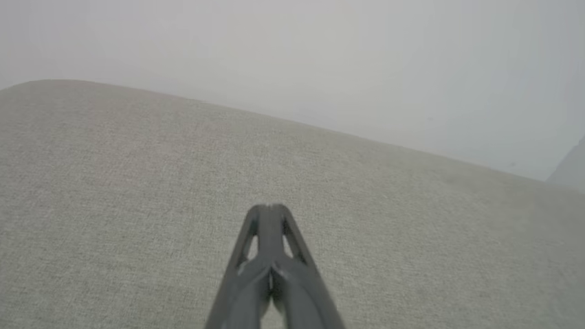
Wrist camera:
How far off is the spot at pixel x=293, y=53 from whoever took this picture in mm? 608 millimeters
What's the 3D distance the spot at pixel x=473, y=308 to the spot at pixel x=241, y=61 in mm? 510 millimeters
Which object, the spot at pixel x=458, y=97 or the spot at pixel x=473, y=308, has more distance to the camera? The spot at pixel x=458, y=97
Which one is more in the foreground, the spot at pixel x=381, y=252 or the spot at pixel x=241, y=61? The spot at pixel x=381, y=252
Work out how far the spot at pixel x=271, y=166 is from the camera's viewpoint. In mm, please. 352 millimeters
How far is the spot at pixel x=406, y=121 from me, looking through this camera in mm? 706 millimeters
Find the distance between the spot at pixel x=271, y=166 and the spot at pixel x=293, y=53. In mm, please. 328 millimeters
